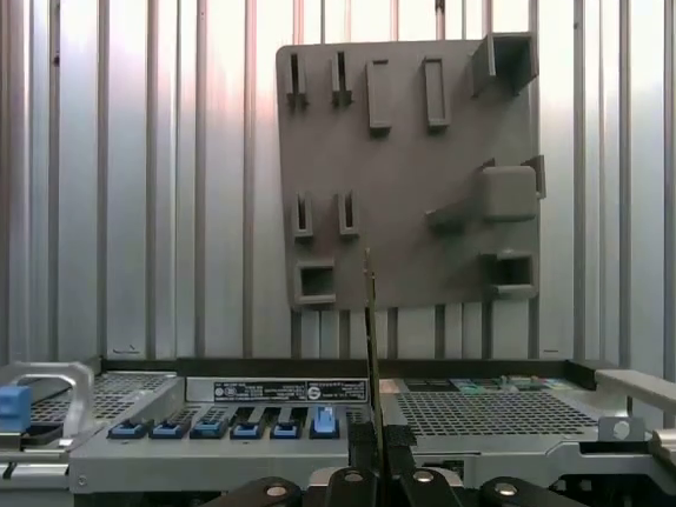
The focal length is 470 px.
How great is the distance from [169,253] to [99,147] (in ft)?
0.341

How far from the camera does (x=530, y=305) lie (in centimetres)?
38.6

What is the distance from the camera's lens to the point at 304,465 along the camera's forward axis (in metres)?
0.212

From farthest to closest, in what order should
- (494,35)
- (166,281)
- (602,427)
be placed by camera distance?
(166,281)
(494,35)
(602,427)

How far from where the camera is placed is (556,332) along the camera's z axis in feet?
1.262

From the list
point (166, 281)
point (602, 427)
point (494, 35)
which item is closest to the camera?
point (602, 427)

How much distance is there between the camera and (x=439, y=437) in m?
0.236

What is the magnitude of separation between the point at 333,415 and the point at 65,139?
1.030 feet

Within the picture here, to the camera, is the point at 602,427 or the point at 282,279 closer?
the point at 602,427

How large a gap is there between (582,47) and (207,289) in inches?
14.89

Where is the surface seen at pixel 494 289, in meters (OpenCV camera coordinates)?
(0.119, 0.028, 0.351)

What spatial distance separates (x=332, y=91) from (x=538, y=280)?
225 millimetres

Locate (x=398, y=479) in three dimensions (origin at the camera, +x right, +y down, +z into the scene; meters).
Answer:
(0.015, 0.057, 0.116)

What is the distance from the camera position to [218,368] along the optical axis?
0.366m

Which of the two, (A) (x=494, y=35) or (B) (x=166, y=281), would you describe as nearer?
(A) (x=494, y=35)

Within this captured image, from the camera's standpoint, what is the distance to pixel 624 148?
1.284 ft

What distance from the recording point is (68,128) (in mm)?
385

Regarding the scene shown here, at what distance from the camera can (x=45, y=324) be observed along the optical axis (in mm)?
379

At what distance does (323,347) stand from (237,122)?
0.198 meters

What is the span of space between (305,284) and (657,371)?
308 millimetres

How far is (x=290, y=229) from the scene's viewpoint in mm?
367

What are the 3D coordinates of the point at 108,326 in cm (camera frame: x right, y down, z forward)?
(-18.6, 6.0, 37.9)

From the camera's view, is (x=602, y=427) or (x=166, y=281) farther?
(x=166, y=281)
